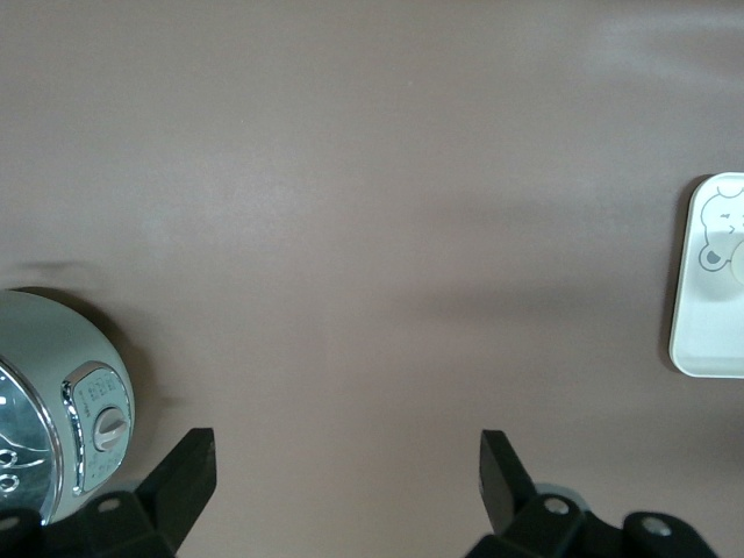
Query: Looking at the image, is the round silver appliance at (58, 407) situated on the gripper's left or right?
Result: Left
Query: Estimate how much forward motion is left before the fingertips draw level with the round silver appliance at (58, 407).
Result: 21.5 centimeters
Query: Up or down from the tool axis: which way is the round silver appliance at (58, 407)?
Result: Down
